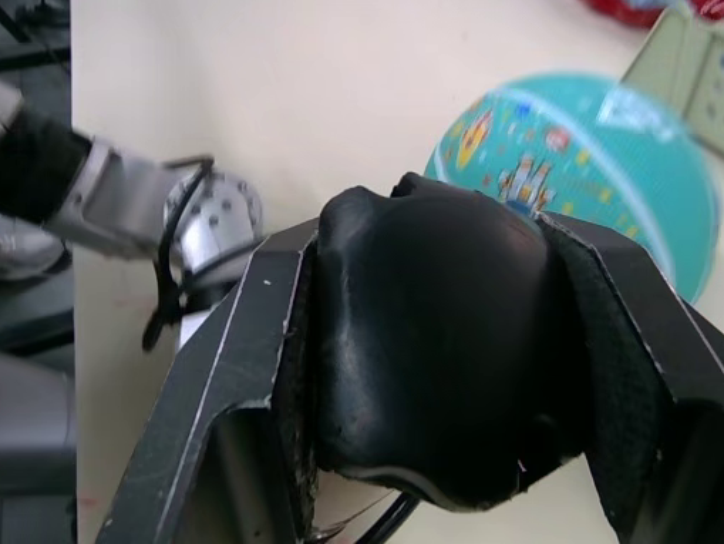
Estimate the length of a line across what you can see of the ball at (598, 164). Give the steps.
True span ~ 14.2 cm
Opposite edges: (472, 104), (719, 222)
Span in the image = sqrt((719 - 472)**2 + (222 - 104)**2) = 274 px
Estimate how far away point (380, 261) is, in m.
0.073
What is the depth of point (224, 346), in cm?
6.3
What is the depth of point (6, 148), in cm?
27.6
